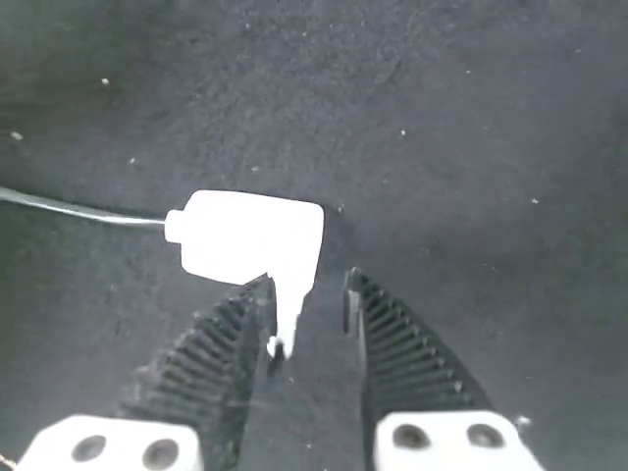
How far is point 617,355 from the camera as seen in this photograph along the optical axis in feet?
0.643

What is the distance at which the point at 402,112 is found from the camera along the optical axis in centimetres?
15.5

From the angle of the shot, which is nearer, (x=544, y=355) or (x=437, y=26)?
(x=437, y=26)

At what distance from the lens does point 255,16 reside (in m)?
0.143

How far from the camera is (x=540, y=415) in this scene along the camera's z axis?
208mm

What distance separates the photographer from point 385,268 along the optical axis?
0.586ft

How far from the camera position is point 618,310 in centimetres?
18.7

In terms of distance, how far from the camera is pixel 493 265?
0.178m

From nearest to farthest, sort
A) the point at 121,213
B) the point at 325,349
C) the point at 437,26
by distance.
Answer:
1. the point at 437,26
2. the point at 121,213
3. the point at 325,349

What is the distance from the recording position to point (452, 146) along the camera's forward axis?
160 millimetres

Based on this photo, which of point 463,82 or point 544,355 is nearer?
point 463,82

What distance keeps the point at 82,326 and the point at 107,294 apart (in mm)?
20

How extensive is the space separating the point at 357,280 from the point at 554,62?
0.329 feet

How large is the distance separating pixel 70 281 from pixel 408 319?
141 mm

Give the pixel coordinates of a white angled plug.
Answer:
(250, 240)

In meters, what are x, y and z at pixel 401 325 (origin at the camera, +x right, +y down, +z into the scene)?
(0.022, 0.023, 0.106)

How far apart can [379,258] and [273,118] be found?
6.8cm

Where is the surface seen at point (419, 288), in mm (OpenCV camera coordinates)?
(45, 24, 182)
